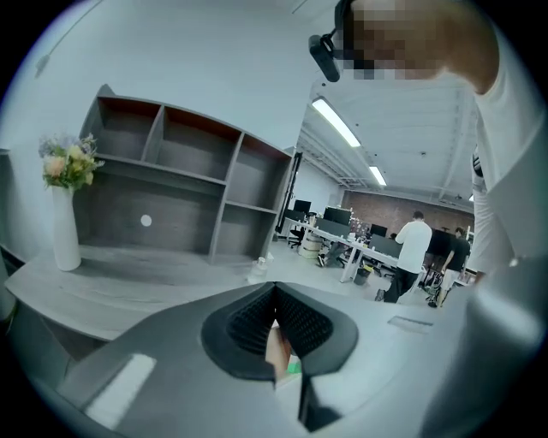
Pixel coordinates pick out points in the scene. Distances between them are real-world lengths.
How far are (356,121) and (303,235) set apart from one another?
277.4cm

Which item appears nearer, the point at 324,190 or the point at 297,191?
the point at 297,191

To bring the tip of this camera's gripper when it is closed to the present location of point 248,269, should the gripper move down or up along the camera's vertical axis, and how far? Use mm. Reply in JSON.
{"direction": "down", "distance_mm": 172}

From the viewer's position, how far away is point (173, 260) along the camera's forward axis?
0.419 metres

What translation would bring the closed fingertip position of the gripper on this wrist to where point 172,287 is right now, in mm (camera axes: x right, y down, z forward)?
(-304, 149, 188)

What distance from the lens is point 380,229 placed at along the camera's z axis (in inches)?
130.62

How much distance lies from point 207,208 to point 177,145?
0.299 meters

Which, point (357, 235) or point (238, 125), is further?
point (357, 235)

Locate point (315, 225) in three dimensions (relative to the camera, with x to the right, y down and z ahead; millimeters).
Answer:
(941, 152, 2769)

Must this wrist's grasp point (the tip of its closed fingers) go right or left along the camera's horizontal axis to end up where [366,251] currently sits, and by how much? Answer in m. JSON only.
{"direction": "right", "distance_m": 1.453}

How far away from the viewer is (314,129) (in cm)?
228.1

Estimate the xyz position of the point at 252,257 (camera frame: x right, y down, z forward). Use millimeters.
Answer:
(-112, 209, 677)

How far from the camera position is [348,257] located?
327.0 cm

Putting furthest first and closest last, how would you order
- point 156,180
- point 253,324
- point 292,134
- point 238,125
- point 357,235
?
point 357,235 → point 292,134 → point 238,125 → point 156,180 → point 253,324

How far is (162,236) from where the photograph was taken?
456mm

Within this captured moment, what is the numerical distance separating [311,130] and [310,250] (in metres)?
2.646

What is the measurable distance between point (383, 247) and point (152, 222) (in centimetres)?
250.8

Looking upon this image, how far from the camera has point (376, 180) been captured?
345.1cm

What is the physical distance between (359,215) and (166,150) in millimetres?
5210

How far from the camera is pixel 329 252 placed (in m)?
2.640

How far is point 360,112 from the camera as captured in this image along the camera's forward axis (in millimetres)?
1447

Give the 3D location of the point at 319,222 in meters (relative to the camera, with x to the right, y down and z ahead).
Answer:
(0.990, 0.091, 2.633)

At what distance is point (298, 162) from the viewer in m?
3.144

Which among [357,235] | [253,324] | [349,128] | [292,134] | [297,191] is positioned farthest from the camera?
[297,191]

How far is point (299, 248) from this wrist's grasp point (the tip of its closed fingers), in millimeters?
3404

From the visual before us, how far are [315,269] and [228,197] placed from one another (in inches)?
92.16
